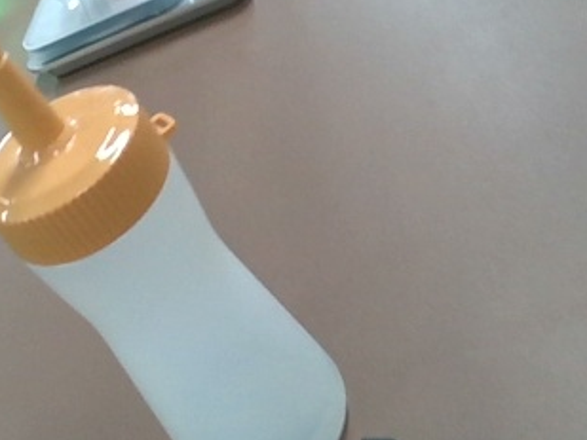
(1) What's the camera depth reading for the bottle at [166, 296]?
a: 20.6 cm
b: 40.9 cm
Solution: a: 20.6 cm
(2) Point [135, 293] — depth?
a: 65.0 cm
b: 11.2 cm
c: 20.1 cm
d: 36.2 cm
Solution: c: 20.1 cm
(3) Camera-to-point [384, 0] range?
a: 49.2 cm
b: 25.7 cm
Solution: a: 49.2 cm
